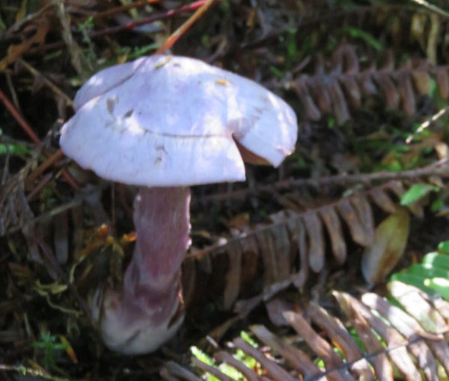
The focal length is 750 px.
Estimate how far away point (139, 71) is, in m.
0.246
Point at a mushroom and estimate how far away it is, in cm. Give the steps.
Pixel: (165, 160)
Edges: (120, 351), (197, 60)
Size in pixels = sqrt((197 - 120)^2 + (351 - 60)^2) = 301 px
Real size ≈ 9.5 cm
Distance from the camera = focal length * real size / size in pixels = 750 * 9.5 / 301 = 23.7 cm
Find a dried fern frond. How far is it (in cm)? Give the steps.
Pixel: (290, 246)
Edges: (185, 287), (418, 204)
Size in pixels = sqrt((418 - 185)^2 + (287 - 204)^2) = 247 px
Real size ≈ 9.8 cm
Distance from the camera = focal length * real size / size in pixels = 750 * 9.8 / 247 = 29.8 cm
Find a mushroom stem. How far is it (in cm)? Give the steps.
Pixel: (150, 275)
Edges: (131, 352), (173, 188)
Size in pixels = sqrt((173 - 131)^2 + (352 - 188)^2) = 169 px
Real size ≈ 6.0 cm
Distance from the camera = focal length * real size / size in pixels = 750 * 6.0 / 169 = 26.6 cm
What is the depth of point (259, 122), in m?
0.237
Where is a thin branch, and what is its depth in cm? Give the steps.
Pixel: (46, 81)
Edges: (19, 59), (72, 104)
Size in pixels = sqrt((72 - 19)^2 + (104 - 59)^2) = 70 px
Real size ≈ 2.7 cm
Distance from the camera = focal length * real size / size in pixels = 750 * 2.7 / 70 = 28.9 cm
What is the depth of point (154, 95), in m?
0.233
